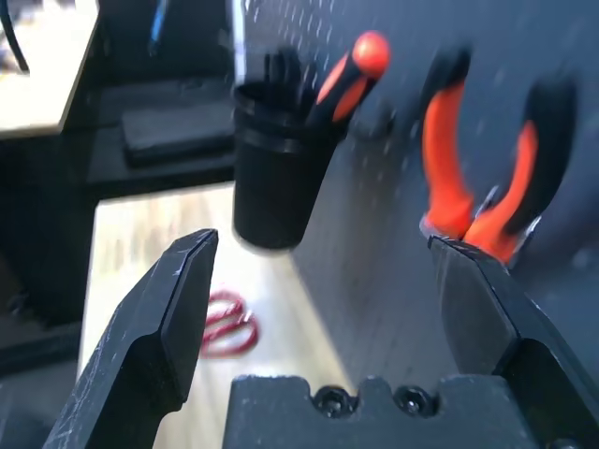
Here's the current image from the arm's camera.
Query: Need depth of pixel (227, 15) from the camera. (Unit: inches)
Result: 59.2 in
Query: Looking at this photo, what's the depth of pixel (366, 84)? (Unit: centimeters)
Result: 21.6 cm
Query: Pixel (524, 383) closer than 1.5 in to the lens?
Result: no
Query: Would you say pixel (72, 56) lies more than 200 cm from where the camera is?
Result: no
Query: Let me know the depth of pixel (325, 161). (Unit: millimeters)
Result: 258 mm
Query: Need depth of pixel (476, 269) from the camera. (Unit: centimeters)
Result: 9.4 cm
